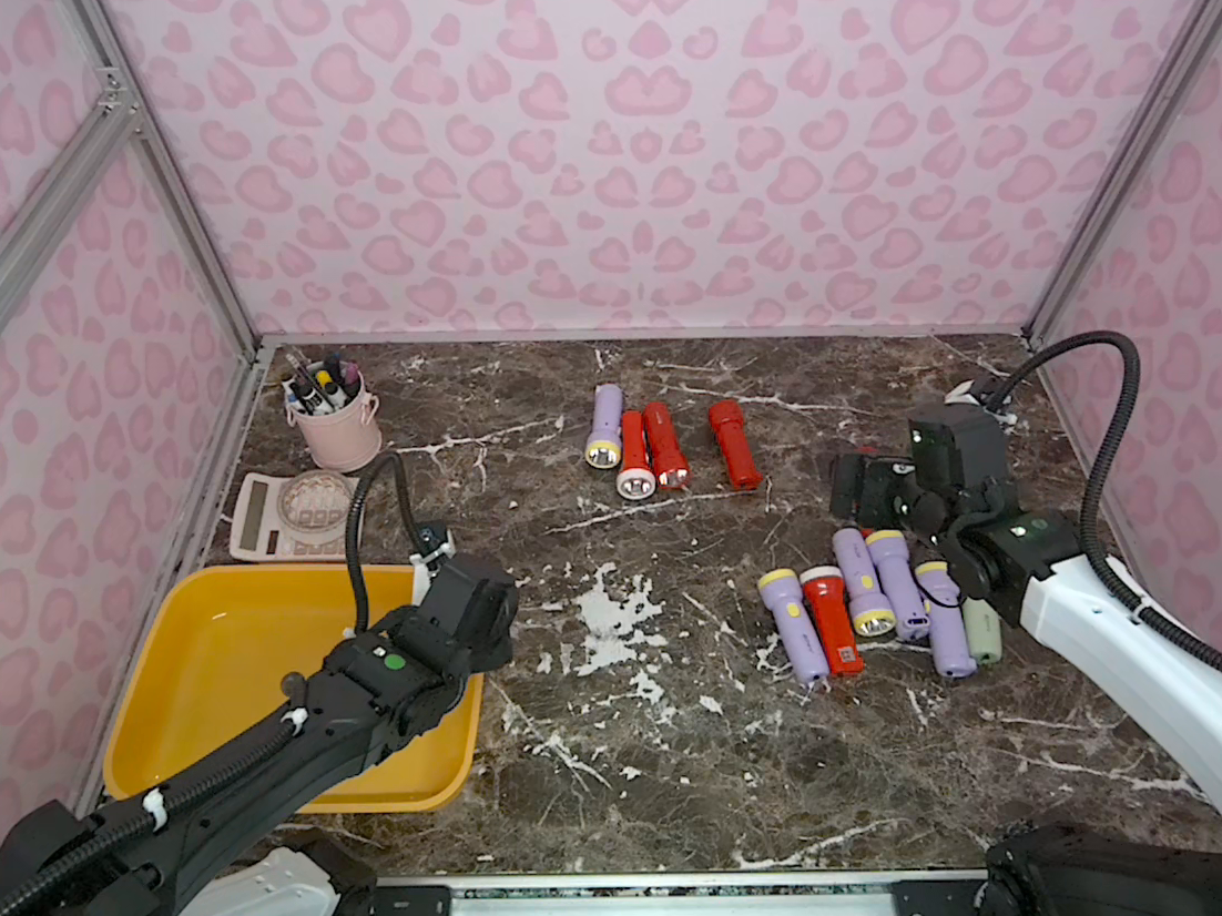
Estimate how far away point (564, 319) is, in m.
1.249
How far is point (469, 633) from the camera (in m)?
0.669
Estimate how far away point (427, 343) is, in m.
1.231
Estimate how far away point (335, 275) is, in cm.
118.7
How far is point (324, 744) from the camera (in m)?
0.536
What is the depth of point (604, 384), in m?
1.156
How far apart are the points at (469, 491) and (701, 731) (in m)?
0.409
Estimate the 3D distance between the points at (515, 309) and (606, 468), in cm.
30.9
